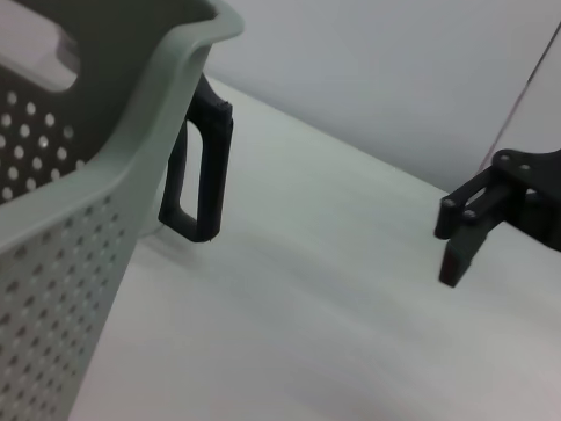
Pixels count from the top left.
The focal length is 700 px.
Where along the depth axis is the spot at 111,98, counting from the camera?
0.277 meters

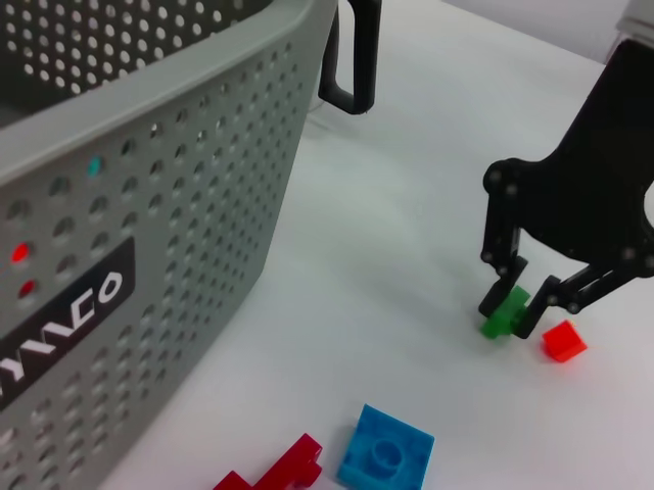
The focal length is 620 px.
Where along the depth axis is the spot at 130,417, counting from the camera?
0.207 meters

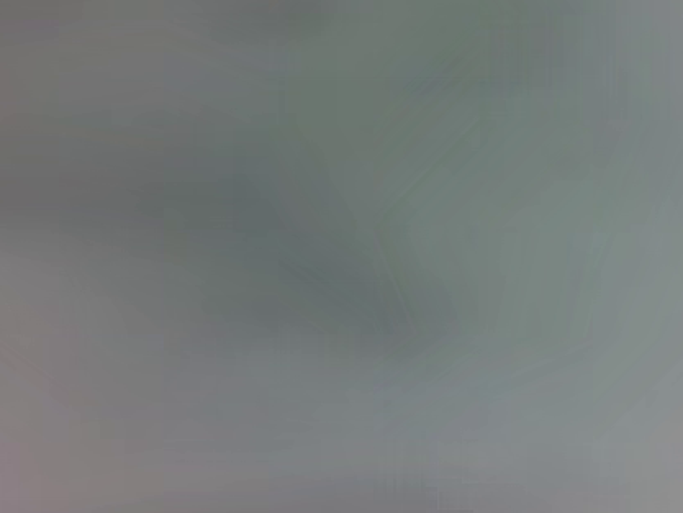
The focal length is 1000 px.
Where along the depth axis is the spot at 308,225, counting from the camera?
0.250 meters

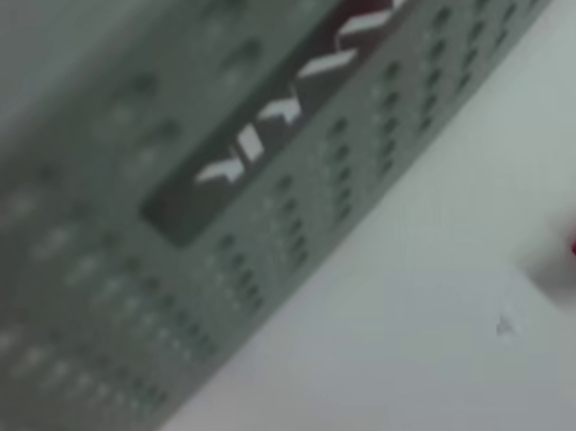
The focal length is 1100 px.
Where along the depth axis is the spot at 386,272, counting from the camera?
0.213 meters

